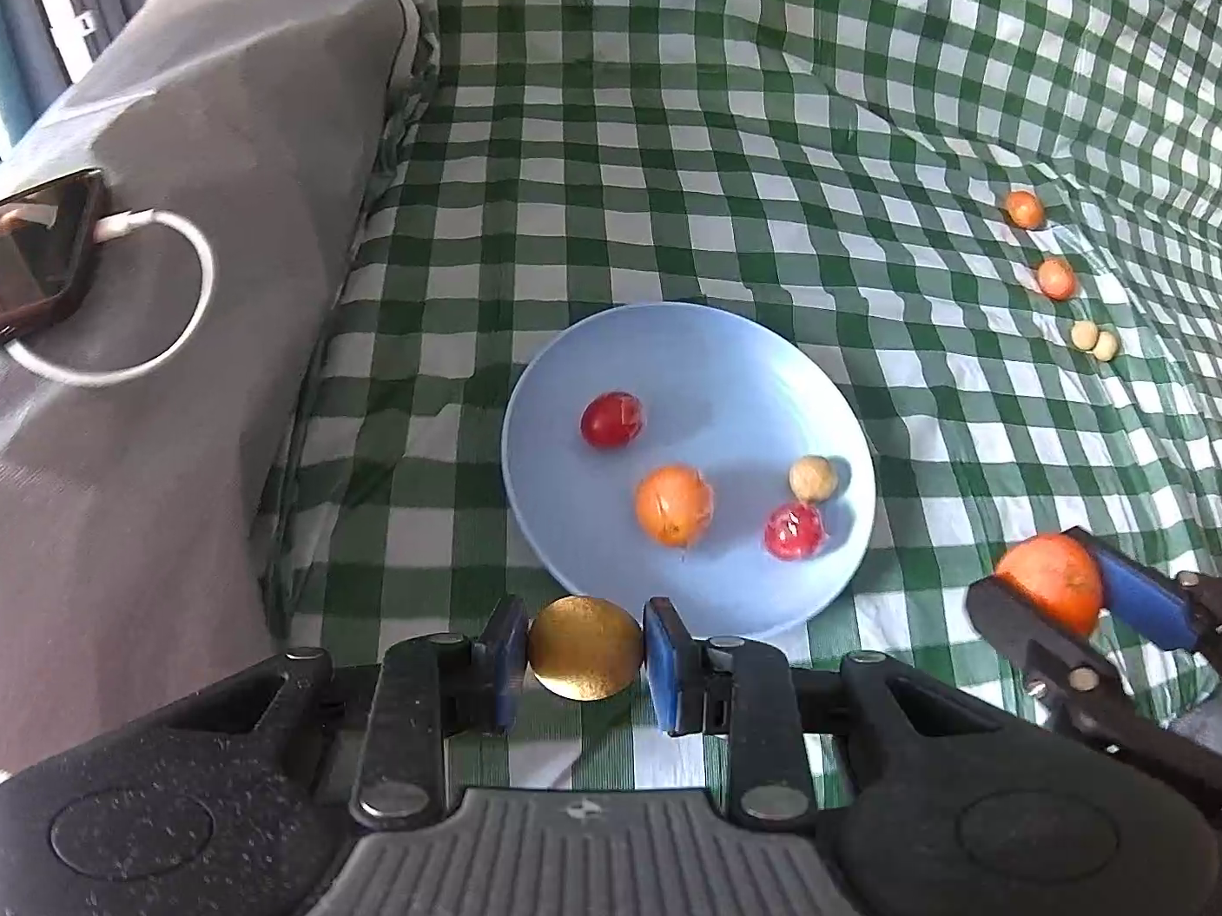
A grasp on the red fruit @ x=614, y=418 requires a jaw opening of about 1.3 inches.
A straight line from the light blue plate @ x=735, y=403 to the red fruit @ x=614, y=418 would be 3.2 inches long.
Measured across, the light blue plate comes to 7.8 inches.
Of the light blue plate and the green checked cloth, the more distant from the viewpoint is the green checked cloth.
